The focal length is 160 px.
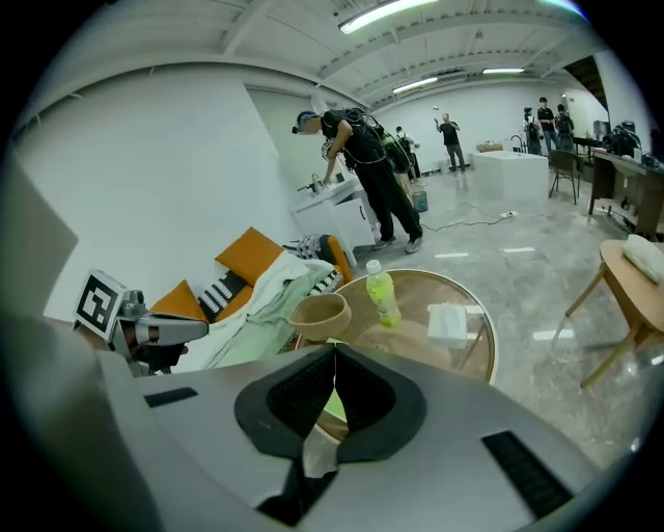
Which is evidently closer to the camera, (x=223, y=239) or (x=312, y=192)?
(x=223, y=239)

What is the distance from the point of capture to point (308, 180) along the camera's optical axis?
2.047 meters

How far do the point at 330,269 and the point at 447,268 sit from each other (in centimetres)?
92.2

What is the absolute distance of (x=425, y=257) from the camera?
51.42 inches

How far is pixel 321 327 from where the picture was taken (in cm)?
44.7

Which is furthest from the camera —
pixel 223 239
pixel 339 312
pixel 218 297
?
pixel 223 239

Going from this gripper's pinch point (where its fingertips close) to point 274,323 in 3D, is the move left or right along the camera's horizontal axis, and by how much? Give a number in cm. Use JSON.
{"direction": "left", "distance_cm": 29.9}

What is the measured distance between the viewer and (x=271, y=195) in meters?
1.402

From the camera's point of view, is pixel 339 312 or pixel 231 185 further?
pixel 231 185

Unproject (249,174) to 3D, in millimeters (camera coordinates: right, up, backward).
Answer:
(-797, 859, -1212)

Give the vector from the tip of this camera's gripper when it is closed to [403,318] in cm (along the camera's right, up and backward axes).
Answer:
(21.4, -10.5, -34.7)

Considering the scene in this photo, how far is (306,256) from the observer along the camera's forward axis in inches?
44.52

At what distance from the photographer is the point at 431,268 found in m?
1.170

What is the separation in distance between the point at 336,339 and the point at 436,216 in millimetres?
2117

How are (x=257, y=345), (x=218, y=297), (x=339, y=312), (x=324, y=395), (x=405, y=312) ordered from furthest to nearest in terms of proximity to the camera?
(x=218, y=297), (x=257, y=345), (x=339, y=312), (x=405, y=312), (x=324, y=395)

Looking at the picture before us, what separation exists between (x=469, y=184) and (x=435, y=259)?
256.5cm

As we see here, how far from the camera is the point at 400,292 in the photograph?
54.6 centimetres

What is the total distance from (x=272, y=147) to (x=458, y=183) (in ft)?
11.495

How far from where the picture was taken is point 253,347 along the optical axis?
644 mm

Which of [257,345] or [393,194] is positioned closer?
[257,345]

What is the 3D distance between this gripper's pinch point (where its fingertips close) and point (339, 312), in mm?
446

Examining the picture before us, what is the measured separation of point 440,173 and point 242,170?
511.9 centimetres

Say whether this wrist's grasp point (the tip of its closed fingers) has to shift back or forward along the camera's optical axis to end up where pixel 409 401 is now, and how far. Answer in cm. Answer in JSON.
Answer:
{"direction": "back", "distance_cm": 6.2}

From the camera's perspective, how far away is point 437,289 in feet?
1.585

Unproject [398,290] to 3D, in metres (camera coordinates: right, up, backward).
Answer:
(0.232, -0.085, -0.556)

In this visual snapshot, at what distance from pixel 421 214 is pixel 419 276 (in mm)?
1945

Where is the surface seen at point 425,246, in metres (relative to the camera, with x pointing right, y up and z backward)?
(0.887, 0.205, -1.426)
